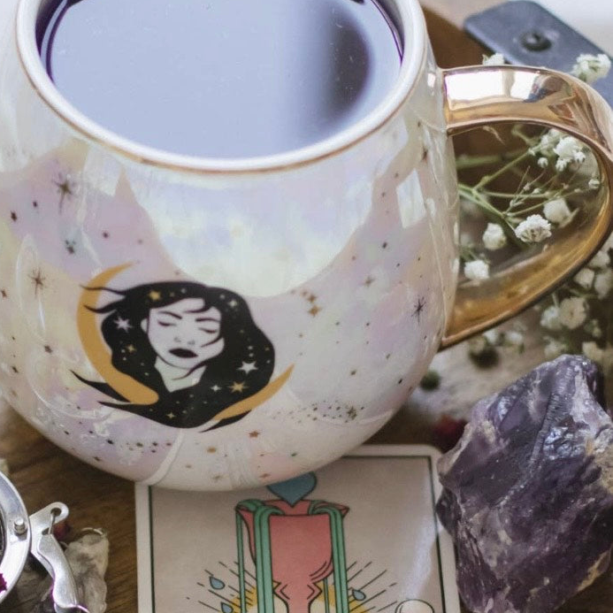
Quick one: depth of the purple tea in mug? A rough figure will do. 406 mm
